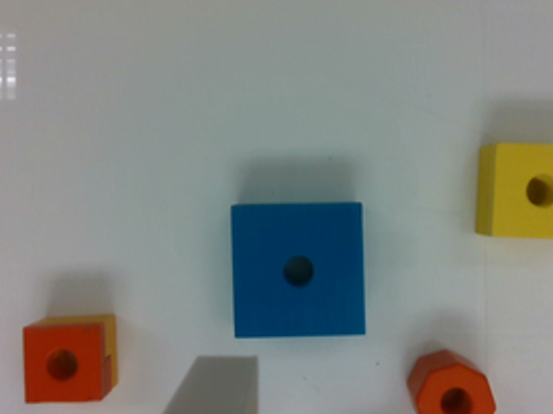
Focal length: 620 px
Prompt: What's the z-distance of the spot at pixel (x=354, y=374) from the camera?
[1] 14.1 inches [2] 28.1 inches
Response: [1] 14.1 inches

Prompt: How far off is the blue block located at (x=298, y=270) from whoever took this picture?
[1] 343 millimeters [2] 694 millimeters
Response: [1] 343 millimeters

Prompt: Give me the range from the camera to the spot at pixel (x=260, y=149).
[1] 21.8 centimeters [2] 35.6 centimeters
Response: [2] 35.6 centimeters

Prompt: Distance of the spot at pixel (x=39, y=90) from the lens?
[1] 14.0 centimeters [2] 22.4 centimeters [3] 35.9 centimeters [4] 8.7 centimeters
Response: [3] 35.9 centimeters

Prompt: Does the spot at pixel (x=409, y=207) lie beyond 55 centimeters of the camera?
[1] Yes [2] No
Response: [2] No

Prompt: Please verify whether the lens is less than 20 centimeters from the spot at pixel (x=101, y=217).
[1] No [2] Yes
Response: [1] No

